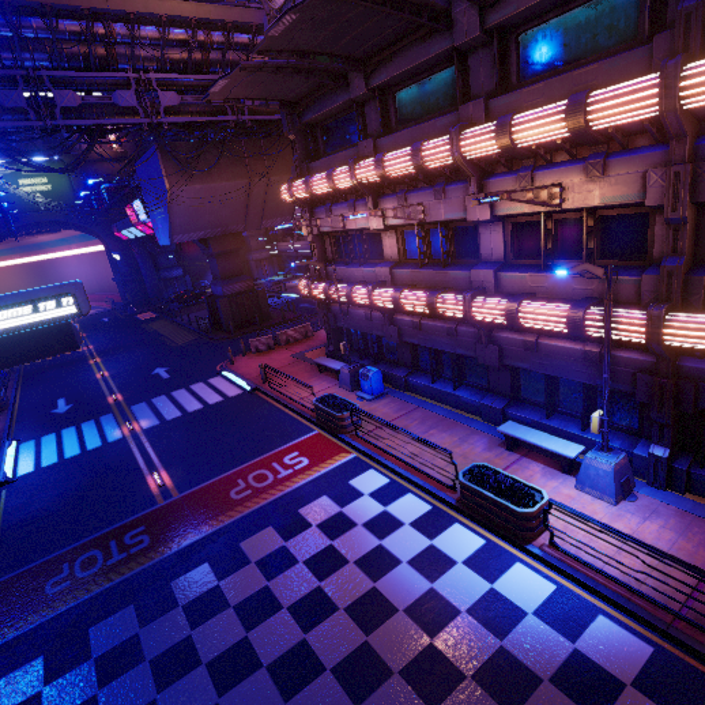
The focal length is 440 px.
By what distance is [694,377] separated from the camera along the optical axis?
9.85 meters

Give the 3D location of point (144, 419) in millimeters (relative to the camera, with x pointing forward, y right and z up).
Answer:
(21227, -10007, -3251)

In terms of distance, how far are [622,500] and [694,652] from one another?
3.85 metres

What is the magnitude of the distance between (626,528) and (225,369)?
2148cm

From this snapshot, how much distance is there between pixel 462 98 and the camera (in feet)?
42.7

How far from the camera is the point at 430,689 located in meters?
7.61

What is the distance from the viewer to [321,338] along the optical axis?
1149 inches

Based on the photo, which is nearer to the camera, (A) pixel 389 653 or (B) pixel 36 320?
(A) pixel 389 653

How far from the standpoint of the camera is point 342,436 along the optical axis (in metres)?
16.2

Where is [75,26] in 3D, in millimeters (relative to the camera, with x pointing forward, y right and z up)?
(21015, -13232, 15605)

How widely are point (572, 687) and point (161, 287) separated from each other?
58316 millimetres

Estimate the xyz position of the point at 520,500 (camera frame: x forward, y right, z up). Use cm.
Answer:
(1031, 401, -351)

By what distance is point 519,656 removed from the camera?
7.88 meters

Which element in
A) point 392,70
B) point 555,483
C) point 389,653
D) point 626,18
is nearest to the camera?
point 389,653

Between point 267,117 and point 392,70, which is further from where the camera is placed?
point 267,117

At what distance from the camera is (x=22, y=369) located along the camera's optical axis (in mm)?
35071

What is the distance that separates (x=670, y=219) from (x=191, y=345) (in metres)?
31.5

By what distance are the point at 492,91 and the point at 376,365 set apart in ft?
39.3

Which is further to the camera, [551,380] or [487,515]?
[551,380]

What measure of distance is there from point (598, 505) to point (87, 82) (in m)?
29.1

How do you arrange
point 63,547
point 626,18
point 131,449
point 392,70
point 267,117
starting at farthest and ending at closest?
point 267,117 → point 131,449 → point 392,70 → point 63,547 → point 626,18

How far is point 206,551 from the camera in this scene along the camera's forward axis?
11.8 m

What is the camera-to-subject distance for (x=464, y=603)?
357 inches
